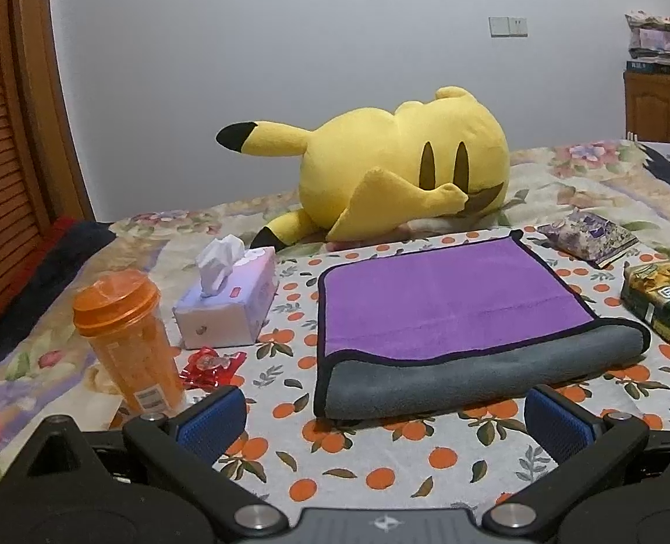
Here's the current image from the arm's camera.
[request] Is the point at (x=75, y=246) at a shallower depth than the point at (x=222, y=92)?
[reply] Yes
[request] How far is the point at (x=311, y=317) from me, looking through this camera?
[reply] 516mm
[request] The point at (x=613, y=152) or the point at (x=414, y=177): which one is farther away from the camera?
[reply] The point at (x=613, y=152)
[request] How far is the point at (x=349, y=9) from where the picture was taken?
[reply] 1534mm
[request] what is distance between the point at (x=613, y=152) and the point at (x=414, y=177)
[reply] 675mm
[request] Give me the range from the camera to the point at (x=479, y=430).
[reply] 309mm
